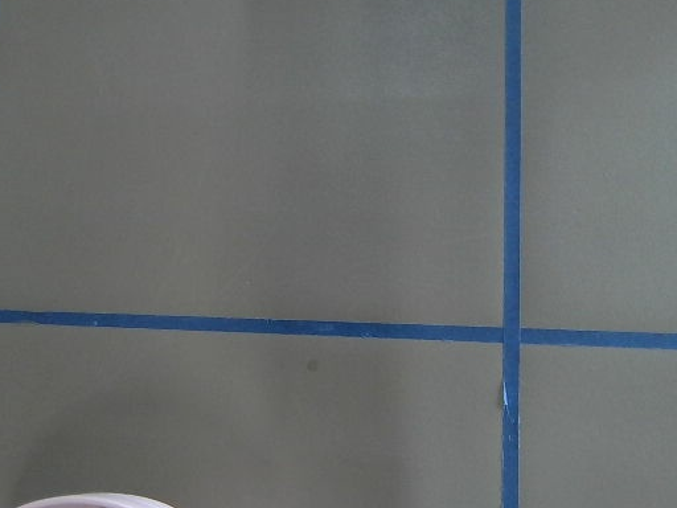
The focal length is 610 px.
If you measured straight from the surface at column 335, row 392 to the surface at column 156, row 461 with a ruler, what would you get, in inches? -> Approximately 5.3 in.
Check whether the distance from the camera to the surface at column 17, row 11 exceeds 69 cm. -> No.
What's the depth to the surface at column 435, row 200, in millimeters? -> Approximately 418 mm.
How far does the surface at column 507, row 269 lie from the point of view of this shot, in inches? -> Approximately 16.0 in.
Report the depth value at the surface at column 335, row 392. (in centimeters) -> Approximately 41.2 cm.
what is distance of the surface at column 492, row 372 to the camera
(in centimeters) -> Approximately 40.0 cm.
